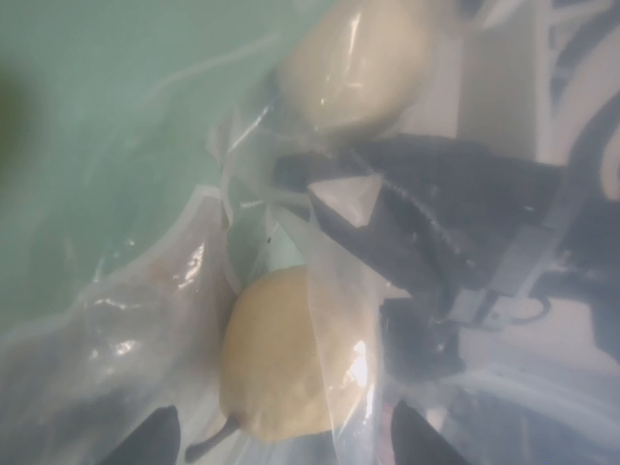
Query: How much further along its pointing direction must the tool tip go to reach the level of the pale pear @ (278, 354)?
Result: 0.7in
